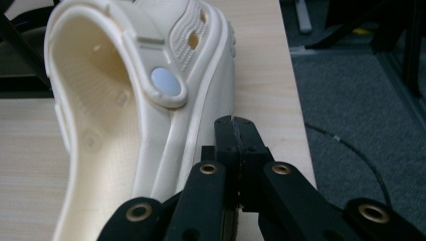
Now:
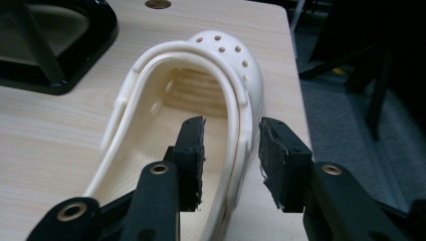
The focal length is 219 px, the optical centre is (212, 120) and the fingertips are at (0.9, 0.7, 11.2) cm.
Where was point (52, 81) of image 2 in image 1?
[49, 86]
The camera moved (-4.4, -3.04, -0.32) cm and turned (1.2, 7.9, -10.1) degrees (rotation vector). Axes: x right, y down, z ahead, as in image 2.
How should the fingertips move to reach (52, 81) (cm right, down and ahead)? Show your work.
Same point in image 1: (49, 86)
Lens distortion: small
Without the rotation = (49, 86) rotated by (-1.2, -7.9, 10.1) degrees = (7, 53)
Parallax in x = 7 - 52 = -45 px
Pixels from centre = 7 - 212 = -205 px
Depth = (focal length · move right - pixels from centre · move ahead) / parallax = (219 · (-4.4) - (-205) · (-0.32)) / (-45) = (-963.6 - 65.6) / (-45) = -1029.2 / (-45) = 22.9 cm
Right of the camera ≈ -16.9 cm
Down from the camera ≈ -4.1 cm
From the fingertips = (right, down, depth) - fingertips = (-16.9, -4.1, 22.9) - (0.9, 0.7, 11.2) = (-17.8, -4.8, 11.7) cm
If I closed now, would that point be between the fingertips? no
